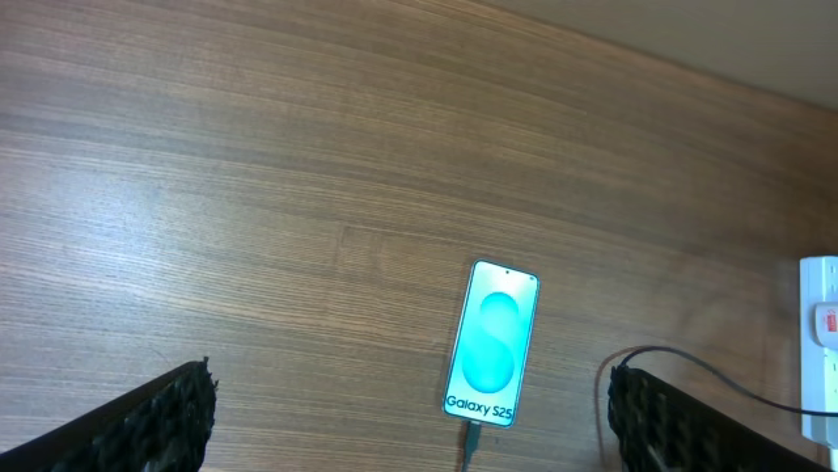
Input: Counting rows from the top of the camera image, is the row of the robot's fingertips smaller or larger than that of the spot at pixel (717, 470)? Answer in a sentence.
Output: The row number is smaller for the robot's fingertips.
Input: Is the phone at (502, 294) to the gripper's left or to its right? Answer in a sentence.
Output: In this image, the phone at (502, 294) sits on the gripper's right.
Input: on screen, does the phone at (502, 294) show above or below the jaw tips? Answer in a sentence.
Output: The phone at (502, 294) appears above the jaw tips in the shot.
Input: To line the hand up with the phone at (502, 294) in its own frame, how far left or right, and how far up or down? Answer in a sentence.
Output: The alignment correction needed for the phone at (502, 294) in the gripper frame is 0.080 m right and 0.160 m down.
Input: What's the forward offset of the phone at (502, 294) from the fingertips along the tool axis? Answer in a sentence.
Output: The forward offset of the phone at (502, 294) from the gripper's fingertips along the gripper's pointing direction is 0.277 m.
